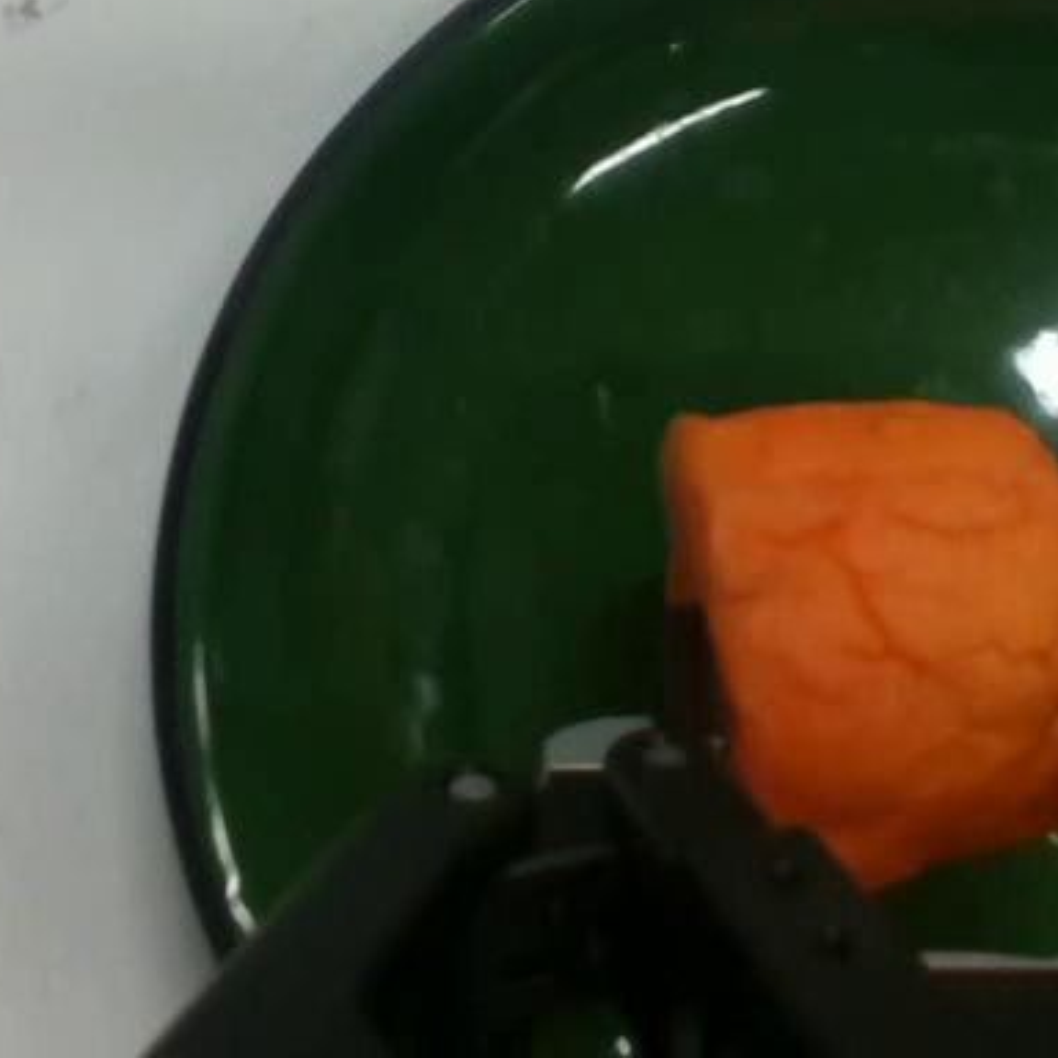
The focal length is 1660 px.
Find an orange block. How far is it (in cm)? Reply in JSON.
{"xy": [883, 624], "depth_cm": 17.8}
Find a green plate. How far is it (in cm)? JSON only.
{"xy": [455, 425], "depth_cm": 25.9}
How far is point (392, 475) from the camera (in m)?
0.255
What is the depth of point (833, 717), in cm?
17.5
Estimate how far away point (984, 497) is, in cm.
19.0
